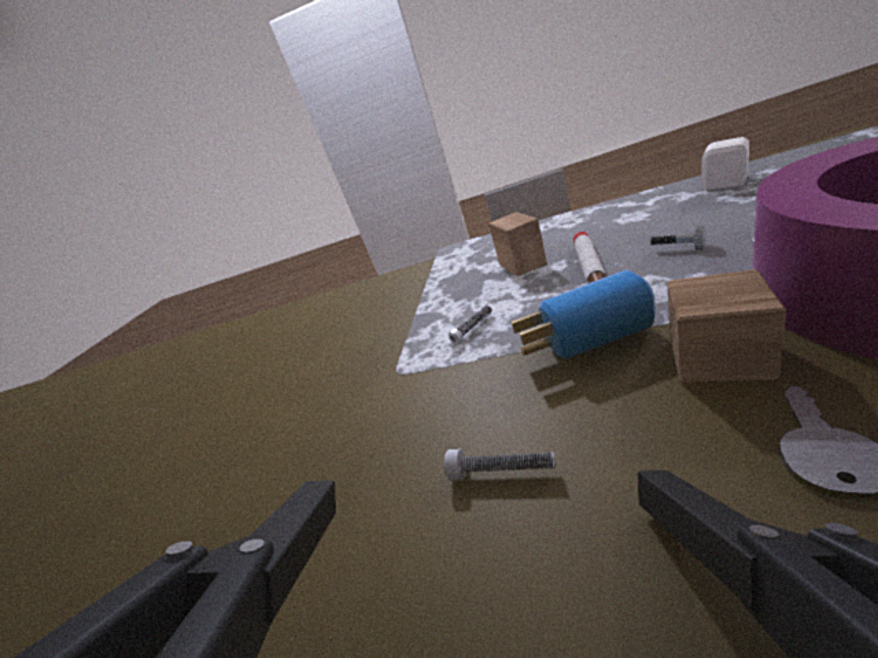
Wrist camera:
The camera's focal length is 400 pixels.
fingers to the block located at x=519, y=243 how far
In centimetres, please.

20.2

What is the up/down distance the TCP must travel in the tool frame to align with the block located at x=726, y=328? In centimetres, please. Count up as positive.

+5.0

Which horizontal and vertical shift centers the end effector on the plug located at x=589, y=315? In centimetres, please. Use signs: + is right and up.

+5.3, +5.5

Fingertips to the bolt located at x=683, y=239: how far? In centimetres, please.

21.3

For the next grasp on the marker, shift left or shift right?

right

